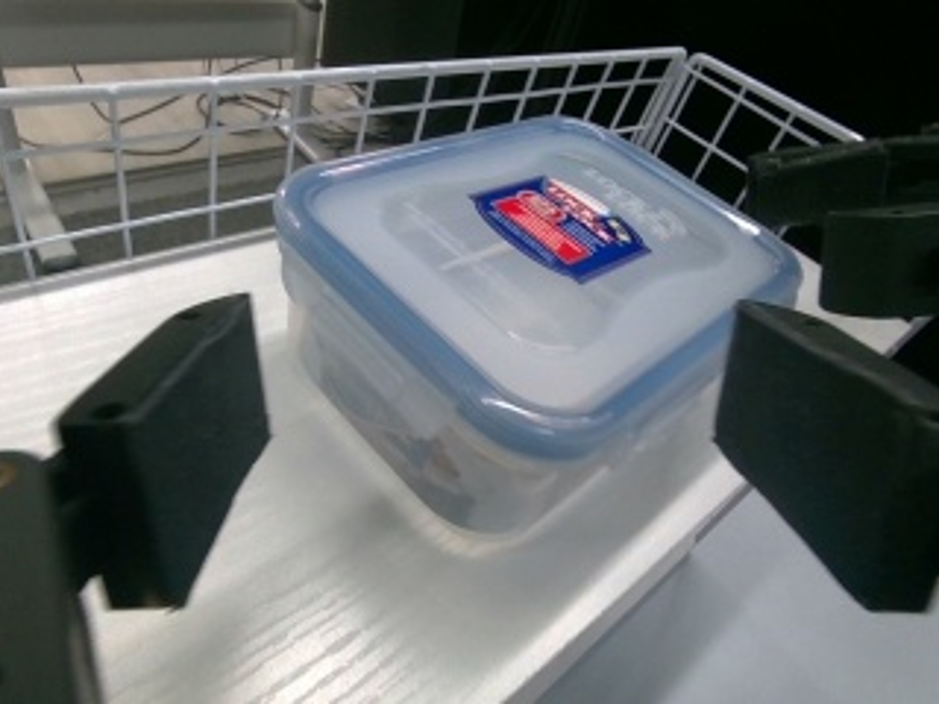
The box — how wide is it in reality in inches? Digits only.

3.9

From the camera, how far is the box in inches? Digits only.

5.7

